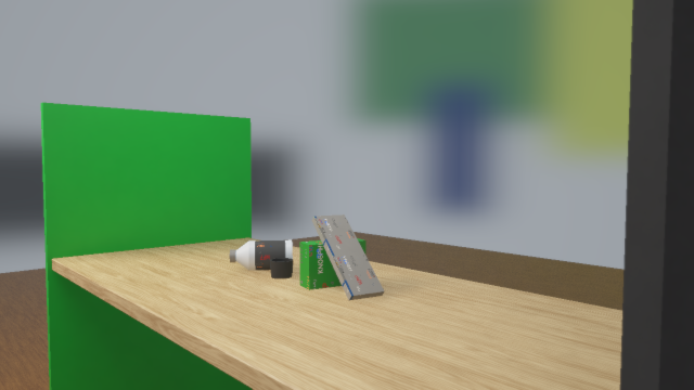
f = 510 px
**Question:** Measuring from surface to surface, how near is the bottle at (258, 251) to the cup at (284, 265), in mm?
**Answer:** 23 mm

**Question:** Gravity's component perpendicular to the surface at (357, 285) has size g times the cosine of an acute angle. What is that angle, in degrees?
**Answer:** 40°

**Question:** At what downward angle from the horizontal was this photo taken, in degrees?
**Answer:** 3°

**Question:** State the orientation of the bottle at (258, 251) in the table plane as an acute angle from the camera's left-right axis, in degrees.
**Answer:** 9°

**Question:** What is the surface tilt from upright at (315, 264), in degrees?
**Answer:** 0°

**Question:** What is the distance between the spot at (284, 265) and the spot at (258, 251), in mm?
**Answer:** 95 mm

